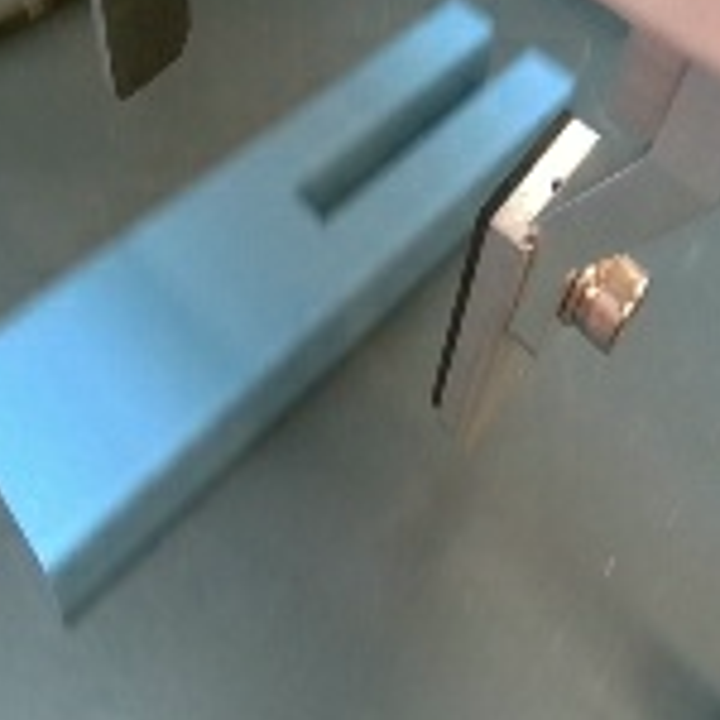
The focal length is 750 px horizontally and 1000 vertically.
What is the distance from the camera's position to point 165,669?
12.2 centimetres

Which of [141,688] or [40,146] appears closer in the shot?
[141,688]

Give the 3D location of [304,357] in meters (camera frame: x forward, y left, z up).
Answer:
(0.145, 0.011, 0.000)

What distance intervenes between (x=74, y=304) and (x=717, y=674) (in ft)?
0.41

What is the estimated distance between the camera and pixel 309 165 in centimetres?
16.5

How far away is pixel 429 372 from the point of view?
0.16 metres

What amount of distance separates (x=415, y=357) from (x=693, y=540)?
5.8cm

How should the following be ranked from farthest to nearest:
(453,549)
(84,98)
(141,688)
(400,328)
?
1. (84,98)
2. (400,328)
3. (453,549)
4. (141,688)

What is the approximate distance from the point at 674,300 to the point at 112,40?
131 millimetres

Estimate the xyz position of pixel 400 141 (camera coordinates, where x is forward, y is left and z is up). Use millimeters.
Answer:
(186, -9, 40)

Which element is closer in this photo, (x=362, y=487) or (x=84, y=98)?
(x=362, y=487)

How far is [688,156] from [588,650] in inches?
2.80

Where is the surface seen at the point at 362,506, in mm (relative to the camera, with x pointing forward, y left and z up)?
(143, 0, -21)

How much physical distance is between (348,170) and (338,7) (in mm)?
71

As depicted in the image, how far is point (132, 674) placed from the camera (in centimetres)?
12.1

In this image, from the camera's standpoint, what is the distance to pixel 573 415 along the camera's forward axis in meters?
0.16

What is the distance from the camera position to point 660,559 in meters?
0.15

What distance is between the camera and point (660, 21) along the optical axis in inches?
2.56

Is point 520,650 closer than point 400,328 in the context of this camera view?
Yes

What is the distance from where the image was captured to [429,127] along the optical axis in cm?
19.3

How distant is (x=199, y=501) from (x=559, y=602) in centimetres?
6.6

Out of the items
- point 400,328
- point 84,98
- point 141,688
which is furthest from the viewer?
point 84,98

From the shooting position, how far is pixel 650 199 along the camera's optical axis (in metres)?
0.10
